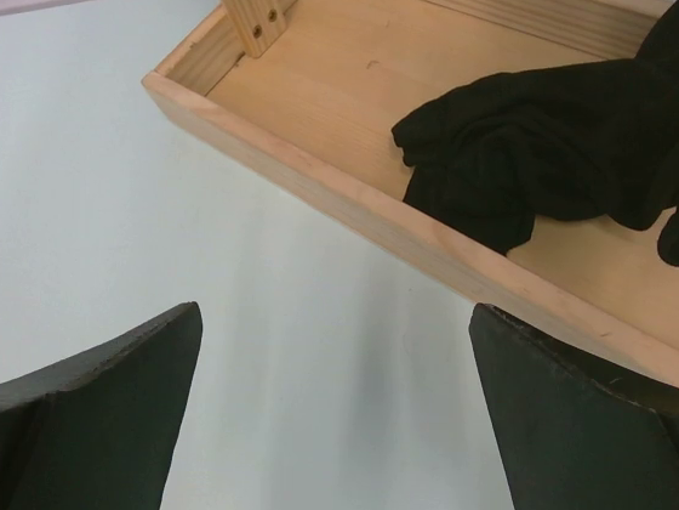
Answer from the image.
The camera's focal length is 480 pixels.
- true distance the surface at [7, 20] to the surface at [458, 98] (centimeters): 58.7
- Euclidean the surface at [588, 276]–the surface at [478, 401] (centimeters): 10.6
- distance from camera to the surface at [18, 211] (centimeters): 43.7
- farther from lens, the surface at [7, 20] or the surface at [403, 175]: surface at [7, 20]
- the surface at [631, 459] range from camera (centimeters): 6.9
